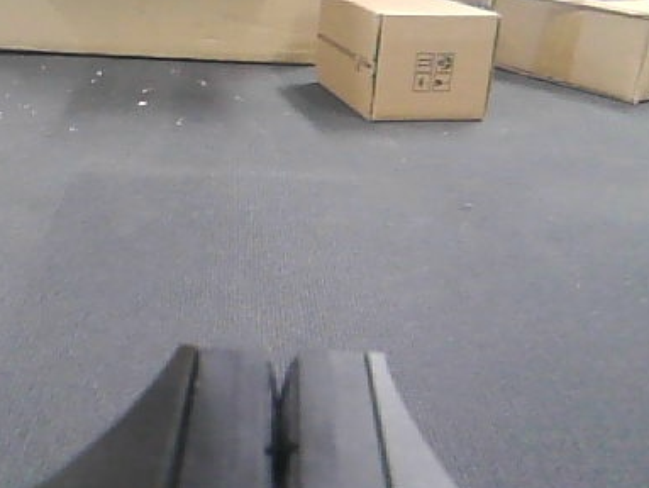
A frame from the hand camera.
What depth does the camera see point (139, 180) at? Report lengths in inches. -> Around 22.5in.
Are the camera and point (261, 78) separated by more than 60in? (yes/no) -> No.
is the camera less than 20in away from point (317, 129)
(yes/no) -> No.
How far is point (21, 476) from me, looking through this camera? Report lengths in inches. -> Around 11.6in.
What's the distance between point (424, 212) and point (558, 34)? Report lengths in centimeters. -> Around 46.2cm.
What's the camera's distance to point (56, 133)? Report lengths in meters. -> Around 0.650m.
